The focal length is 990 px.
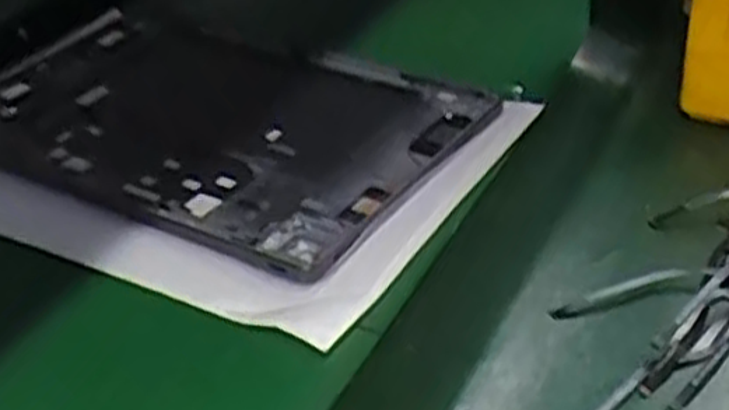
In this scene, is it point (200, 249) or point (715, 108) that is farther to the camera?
point (715, 108)

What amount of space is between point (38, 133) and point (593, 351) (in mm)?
306

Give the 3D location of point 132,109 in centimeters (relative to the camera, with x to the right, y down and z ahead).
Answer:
(-12.1, -4.9, 52.6)

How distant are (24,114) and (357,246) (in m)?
0.220

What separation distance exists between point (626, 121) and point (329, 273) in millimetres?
164

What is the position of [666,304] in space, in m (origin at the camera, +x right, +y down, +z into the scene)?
(0.116, 0.038, 0.375)

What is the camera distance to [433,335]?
35.6 centimetres

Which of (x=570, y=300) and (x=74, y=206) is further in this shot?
(x=74, y=206)

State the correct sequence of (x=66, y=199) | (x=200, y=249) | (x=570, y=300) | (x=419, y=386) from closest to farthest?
(x=419, y=386), (x=570, y=300), (x=200, y=249), (x=66, y=199)

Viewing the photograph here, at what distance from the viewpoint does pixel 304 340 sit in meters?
0.369

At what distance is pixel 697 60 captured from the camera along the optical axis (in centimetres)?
45.3

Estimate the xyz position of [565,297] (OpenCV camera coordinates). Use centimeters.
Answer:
(7.7, 3.5, 37.5)

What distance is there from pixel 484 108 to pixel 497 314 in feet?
0.519

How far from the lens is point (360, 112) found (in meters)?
0.504

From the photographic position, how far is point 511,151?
46.0cm

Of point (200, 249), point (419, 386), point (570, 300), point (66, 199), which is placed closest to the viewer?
point (419, 386)

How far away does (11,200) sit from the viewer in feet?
1.525

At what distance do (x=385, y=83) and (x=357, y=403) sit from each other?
235mm

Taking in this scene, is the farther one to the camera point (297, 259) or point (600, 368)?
point (297, 259)

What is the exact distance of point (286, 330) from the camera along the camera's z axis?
1.230 feet

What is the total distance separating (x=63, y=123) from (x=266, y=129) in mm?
108

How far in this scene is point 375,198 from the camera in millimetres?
442

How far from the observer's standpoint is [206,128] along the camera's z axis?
0.505 meters
